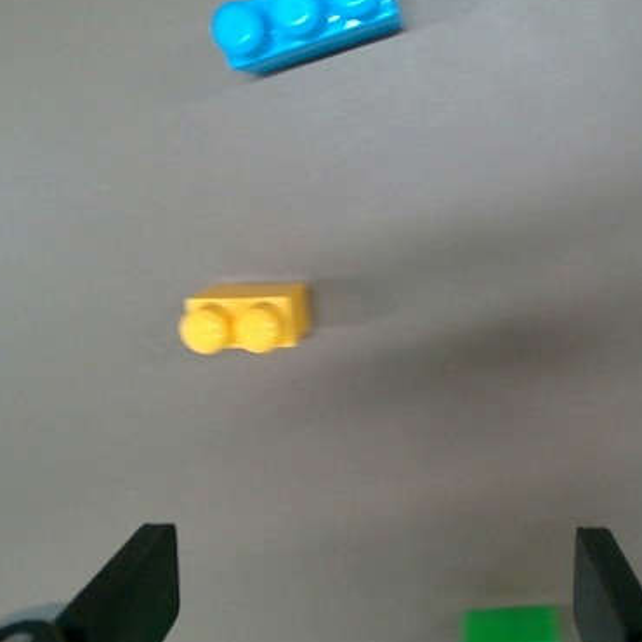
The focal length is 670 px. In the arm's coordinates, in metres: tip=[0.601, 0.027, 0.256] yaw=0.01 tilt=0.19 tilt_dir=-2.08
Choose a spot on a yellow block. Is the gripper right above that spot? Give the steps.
Yellow block: at (245, 321)
Going straight down, the gripper lands at: (445, 279)
Error right in the image ≈ -0.111 m
Error up in the image ≈ -0.013 m
Image right, in the arm's axes = (cos(yaw), sin(yaw)) = (cos(0.01), sin(0.01)) = (1.000, 0.010)
Image up, in the arm's axes = (-sin(yaw), cos(yaw)) = (-0.010, 1.000)
Move = error right × image right + error up × image up = -0.111 × (1.000, 0.010) + (-0.013) × (-0.010, 1.000) = (-0.111, -0.014) m
Goal = tip + move = (0.601, 0.027) + (-0.111, -0.014) = (0.490, 0.013) m
Distance to move = √((-0.111)² + (-0.014)²) = 0.112 m
Lined up (within 0.02 m)? 0.112 ≥ 0.02, so no
